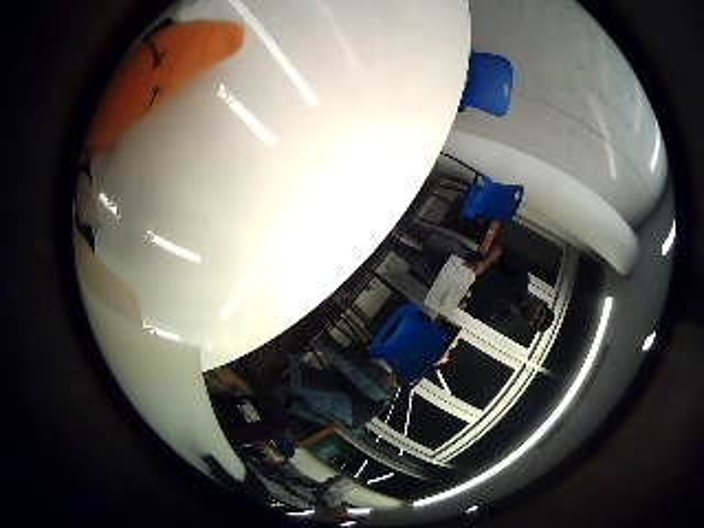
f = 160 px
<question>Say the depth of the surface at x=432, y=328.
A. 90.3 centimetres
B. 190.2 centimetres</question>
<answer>A</answer>
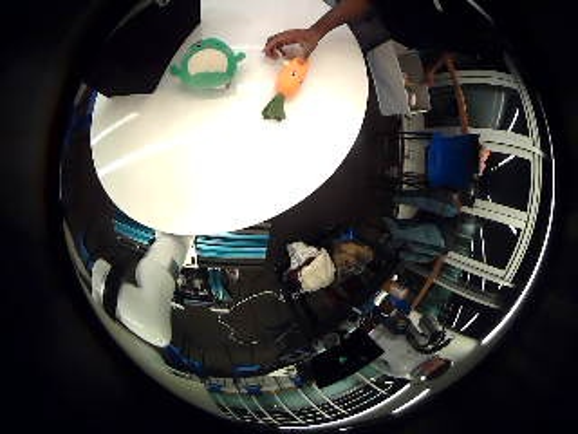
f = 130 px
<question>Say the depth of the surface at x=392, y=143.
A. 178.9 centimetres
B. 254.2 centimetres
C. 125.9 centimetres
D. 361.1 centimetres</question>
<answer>A</answer>
